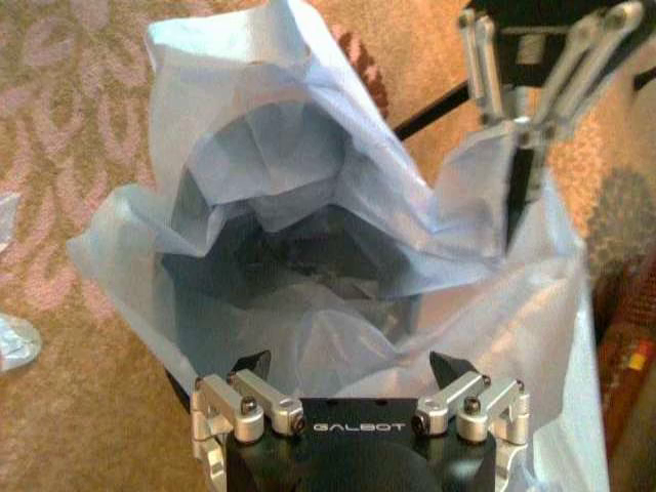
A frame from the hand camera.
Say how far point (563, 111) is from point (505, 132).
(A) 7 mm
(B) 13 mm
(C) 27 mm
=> (C)
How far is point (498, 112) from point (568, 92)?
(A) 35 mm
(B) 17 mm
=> (A)
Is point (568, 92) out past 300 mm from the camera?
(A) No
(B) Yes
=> (A)
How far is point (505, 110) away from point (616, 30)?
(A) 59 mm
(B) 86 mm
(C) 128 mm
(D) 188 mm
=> (A)
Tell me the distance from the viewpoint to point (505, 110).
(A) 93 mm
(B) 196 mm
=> (B)
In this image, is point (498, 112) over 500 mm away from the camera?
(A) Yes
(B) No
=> (B)
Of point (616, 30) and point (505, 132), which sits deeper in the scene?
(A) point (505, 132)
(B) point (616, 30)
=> (A)
